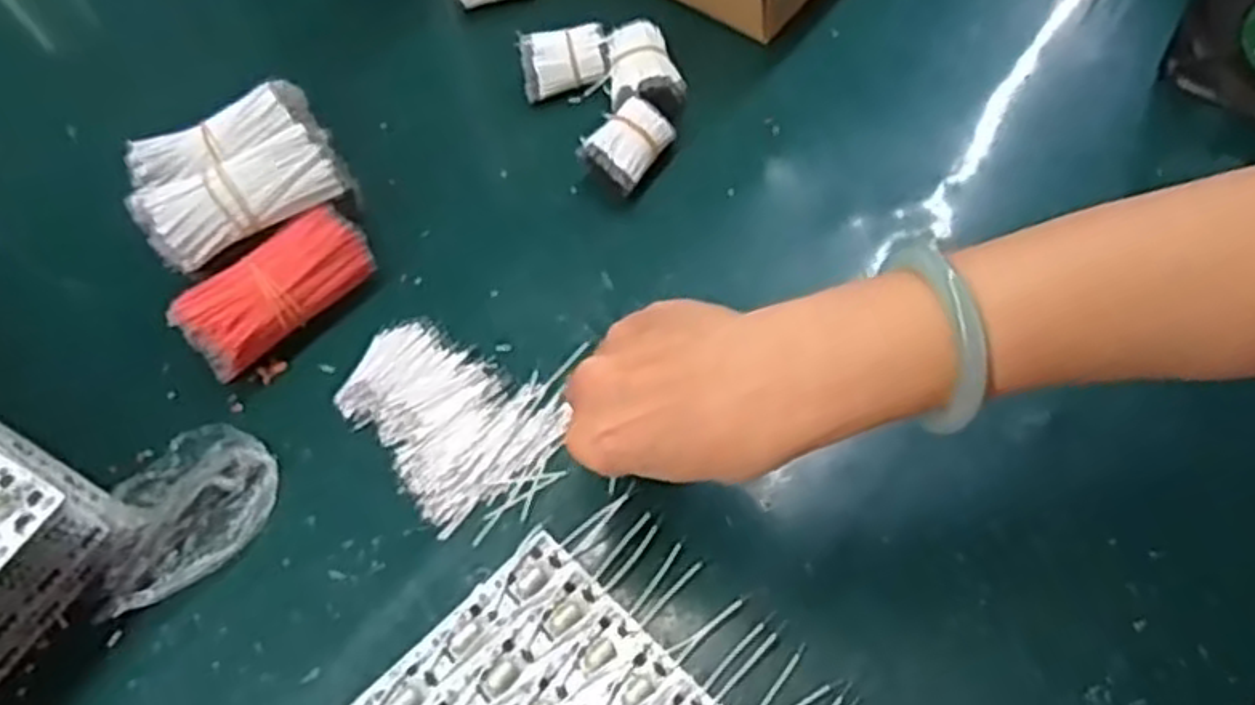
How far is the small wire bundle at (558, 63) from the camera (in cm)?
56.5
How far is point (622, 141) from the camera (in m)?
0.516
